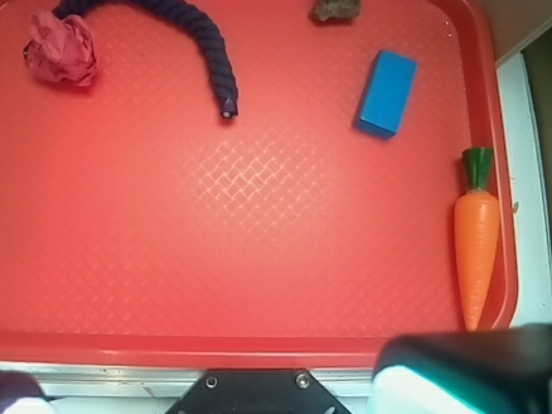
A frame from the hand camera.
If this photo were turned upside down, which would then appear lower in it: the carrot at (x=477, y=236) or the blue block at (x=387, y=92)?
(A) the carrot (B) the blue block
B
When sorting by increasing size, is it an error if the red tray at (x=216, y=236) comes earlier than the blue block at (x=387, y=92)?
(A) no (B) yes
B
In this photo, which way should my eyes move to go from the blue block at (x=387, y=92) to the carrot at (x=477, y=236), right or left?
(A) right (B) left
A
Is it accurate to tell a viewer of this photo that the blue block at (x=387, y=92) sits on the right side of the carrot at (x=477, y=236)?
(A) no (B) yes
A
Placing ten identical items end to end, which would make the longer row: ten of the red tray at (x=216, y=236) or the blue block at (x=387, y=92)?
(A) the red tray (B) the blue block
A
